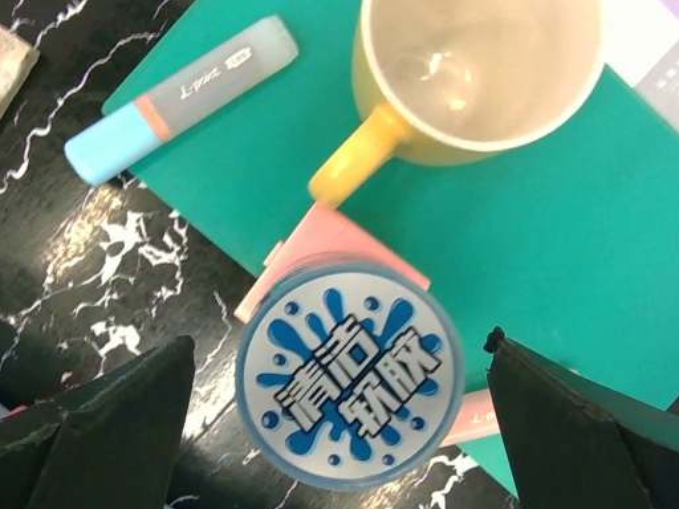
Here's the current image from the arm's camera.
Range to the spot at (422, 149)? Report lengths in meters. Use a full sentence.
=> In this image, the depth of the spot at (422, 149) is roughly 0.190 m.
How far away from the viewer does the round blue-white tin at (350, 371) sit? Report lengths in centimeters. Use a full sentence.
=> The range from the camera to the round blue-white tin at (350, 371) is 14.1 cm.
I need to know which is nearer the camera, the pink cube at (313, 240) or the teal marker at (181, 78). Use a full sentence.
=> Between the pink cube at (313, 240) and the teal marker at (181, 78), the lens is nearest to the pink cube.
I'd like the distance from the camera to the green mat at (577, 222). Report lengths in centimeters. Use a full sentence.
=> In camera coordinates, the green mat at (577, 222) has a depth of 27.2 cm.
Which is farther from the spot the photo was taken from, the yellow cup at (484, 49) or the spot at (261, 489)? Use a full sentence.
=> Of the yellow cup at (484, 49) and the spot at (261, 489), the one sitting further away is the spot at (261, 489).
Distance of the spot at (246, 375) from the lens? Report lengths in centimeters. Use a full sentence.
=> From the viewpoint of this photo, the spot at (246, 375) is 13.8 cm away.
